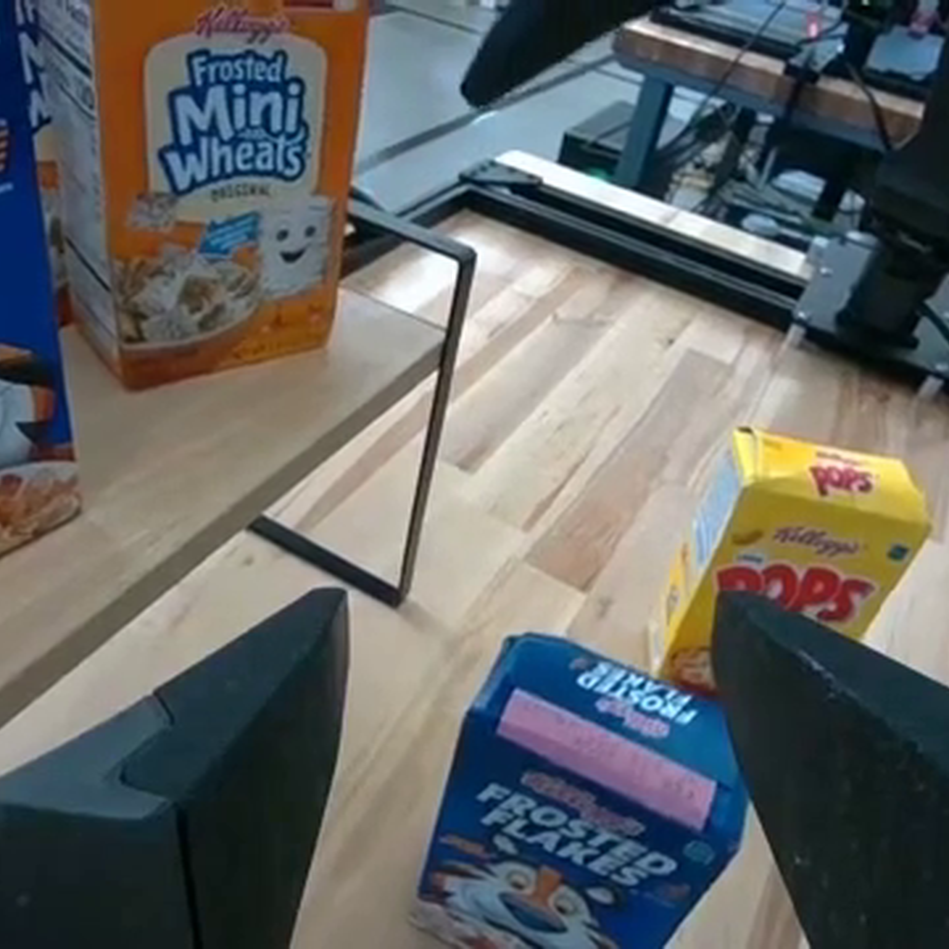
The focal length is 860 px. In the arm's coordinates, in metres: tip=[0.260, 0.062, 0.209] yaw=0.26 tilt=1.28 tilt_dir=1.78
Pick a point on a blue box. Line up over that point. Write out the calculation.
Blue box: at (578, 794)
Where the gripper would land: below the image
Error right in the image ≈ 0.037 m
Error up in the image ≈ 0.048 m
Image right, in the arm's axes = (cos(yaw), sin(yaw)) = (cos(0.26), sin(0.26)) = (0.966, 0.257)
Image up, in the arm's axes = (-sin(yaw), cos(yaw)) = (-0.257, 0.966)
Move = error right × image right + error up × image up = 0.037 × (0.966, 0.257) + 0.048 × (-0.257, 0.966) = (0.023, 0.056) m
New position = tip + move = (0.260, 0.062) + (0.023, 0.056) = (0.283, 0.118) m
Length of the move = √(0.023² + 0.056²) = 0.061 m
Lined up before the move (within 0.02 m)? 0.061 ≥ 0.02, so no
